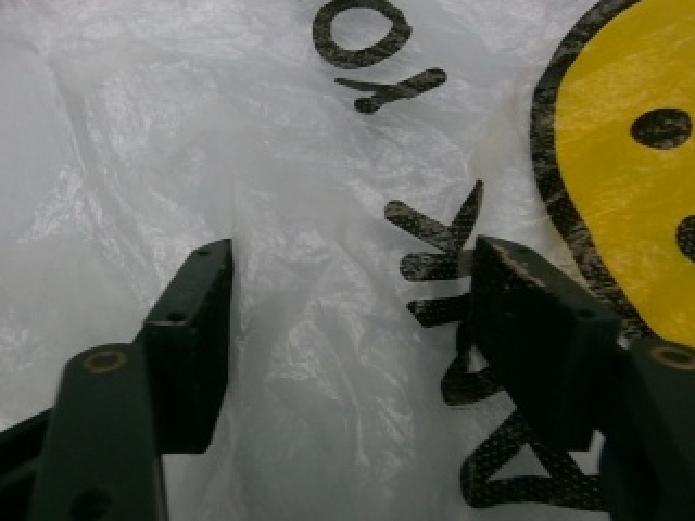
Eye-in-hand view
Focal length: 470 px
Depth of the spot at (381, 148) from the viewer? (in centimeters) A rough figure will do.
13 cm.

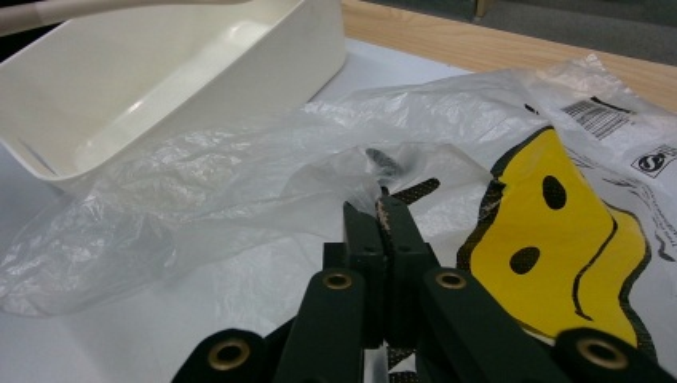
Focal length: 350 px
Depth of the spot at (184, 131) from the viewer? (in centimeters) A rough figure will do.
23 cm.

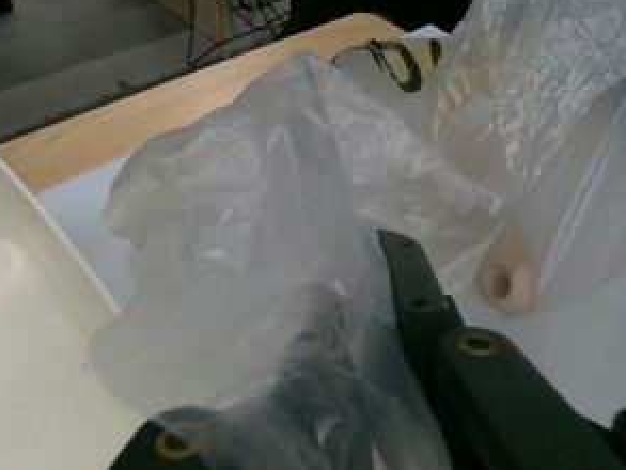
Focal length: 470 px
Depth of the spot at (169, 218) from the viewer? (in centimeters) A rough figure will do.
19 cm.

